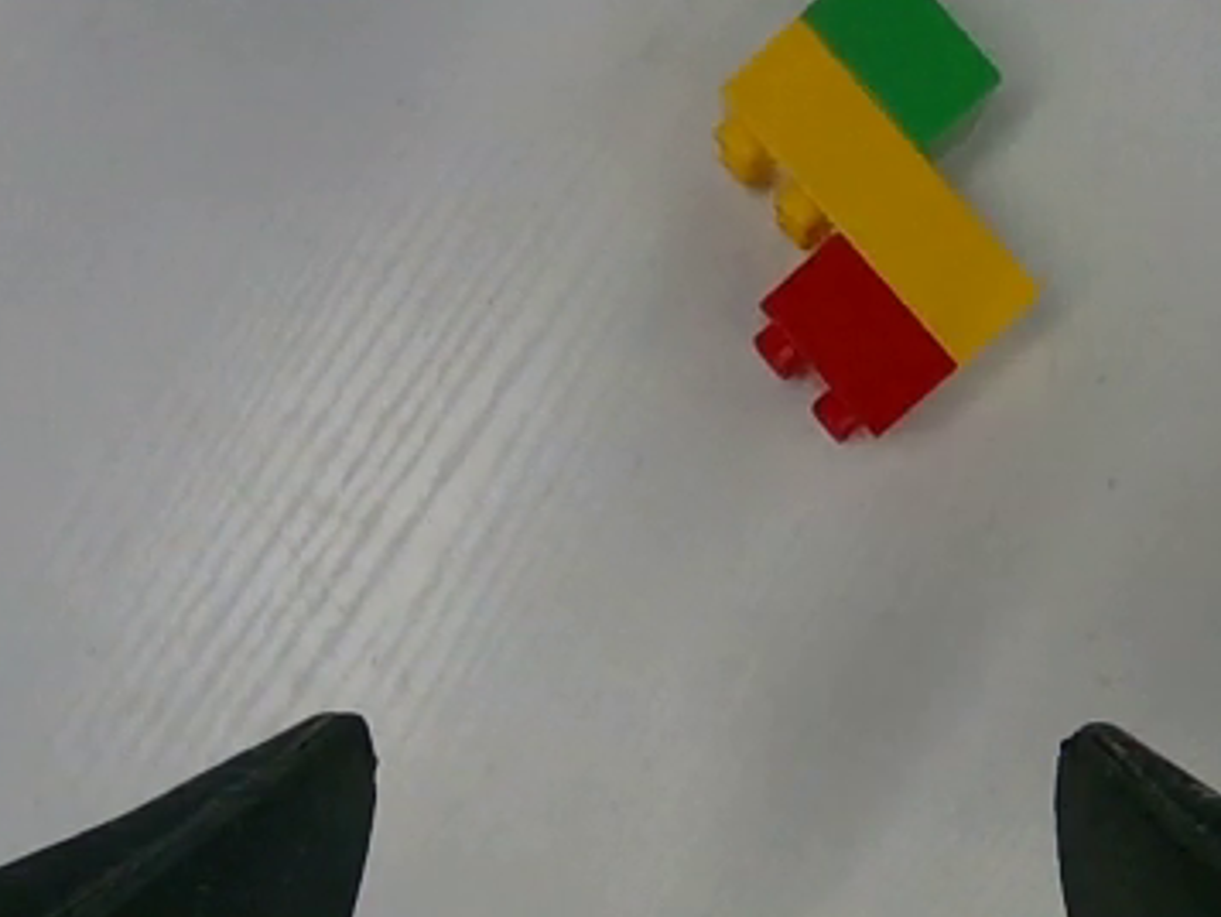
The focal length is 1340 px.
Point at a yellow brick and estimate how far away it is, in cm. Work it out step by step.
Position in the image: (791, 97)
Opposite edges: (757, 59), (1006, 327)
Apparent size = √((1006 − 757)² + (327 − 59)²) = 366 px
Real size ≈ 6.3 cm
Depth = focal length × real size ÷ apparent size = 1340 × 6.3 ÷ 366 = 23.1 cm
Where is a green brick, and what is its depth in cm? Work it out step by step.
Position in the image: (877, 15)
Opposite edges: (862, 85), (946, 10)
Apparent size = √((946 − 862)² + (85 − 10)²) = 113 px
Real size ≈ 1.9 cm
Depth = focal length × real size ÷ apparent size = 1340 × 1.9 ÷ 113 = 22.5 cm
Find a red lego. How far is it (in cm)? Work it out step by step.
Position in the image: (839, 323)
Opposite edges: (787, 279), (905, 412)
Apparent size = √((905 − 787)² + (412 − 279)²) = 178 px
Real size ≈ 3.1 cm
Depth = focal length × real size ÷ apparent size = 1340 × 3.1 ÷ 178 = 23.3 cm
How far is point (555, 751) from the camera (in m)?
0.271
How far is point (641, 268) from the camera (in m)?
0.261
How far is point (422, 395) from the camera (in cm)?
26.4
